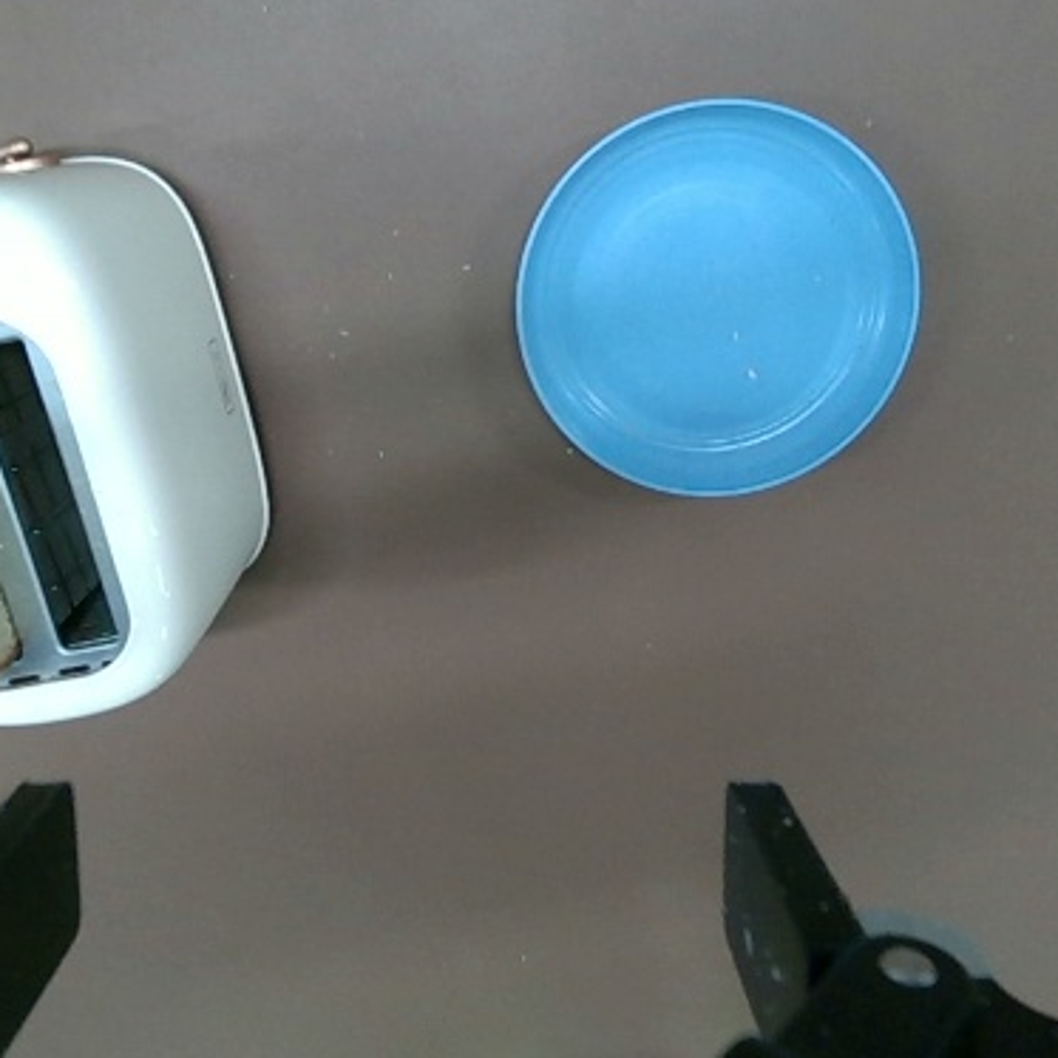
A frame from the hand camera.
Operator: Would you mind estimating how wide the blue plate is? Answer in cm. Reply in plain English.
Robot: I'd say 19.7cm.
Operator: What distance is the blue plate from the camera at? Answer in cm. Reply in plain English.
Robot: I'd say 55.2cm.
Operator: How far into the scene is the toaster, counting from the camera? Answer in cm. Reply in plain English.
Robot: Somewhere near 41.0cm.
